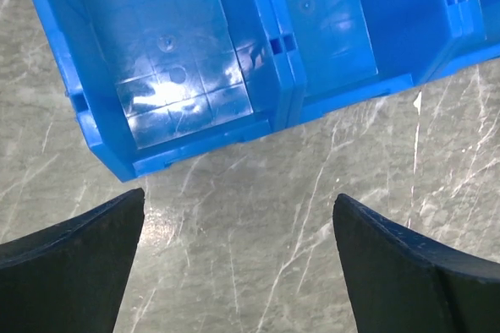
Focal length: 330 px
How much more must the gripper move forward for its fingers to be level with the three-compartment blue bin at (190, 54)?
The three-compartment blue bin at (190, 54): 211 mm.
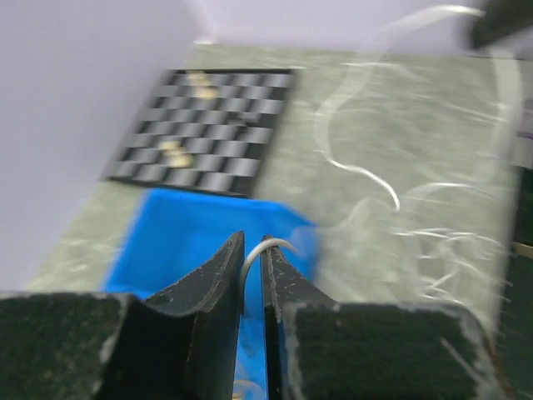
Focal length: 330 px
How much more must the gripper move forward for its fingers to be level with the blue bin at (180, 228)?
The blue bin at (180, 228): 218 mm.
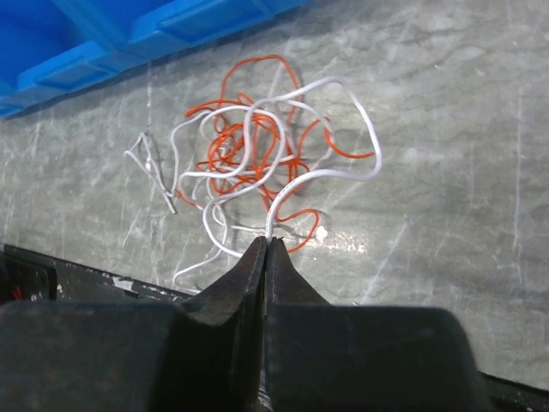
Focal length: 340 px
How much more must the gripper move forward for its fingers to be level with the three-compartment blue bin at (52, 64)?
The three-compartment blue bin at (52, 64): 183 mm.
